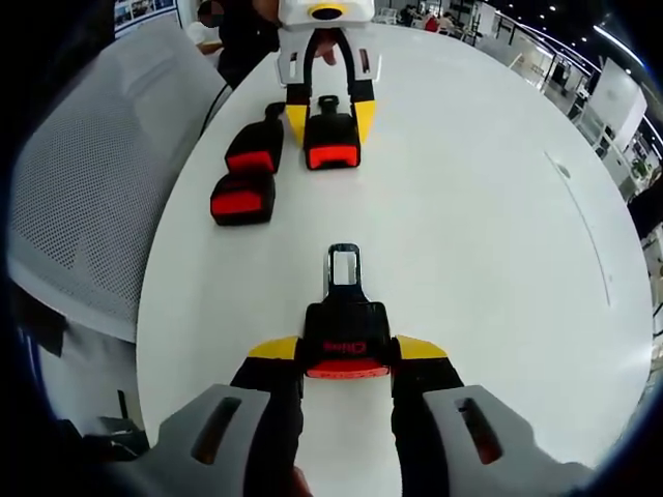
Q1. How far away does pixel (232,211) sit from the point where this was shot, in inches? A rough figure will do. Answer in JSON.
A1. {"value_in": 6}

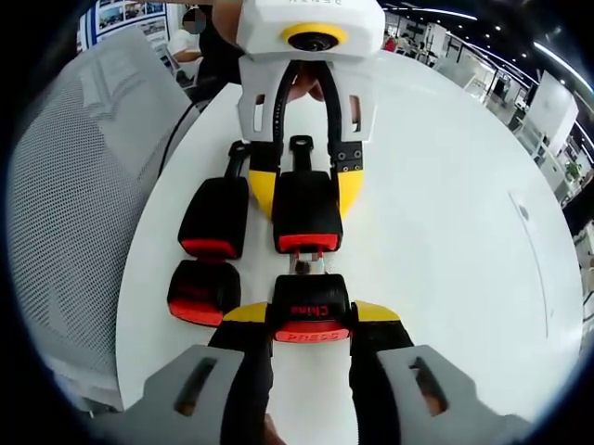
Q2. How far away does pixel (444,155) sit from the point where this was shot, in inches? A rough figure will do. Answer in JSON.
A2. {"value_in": 10}

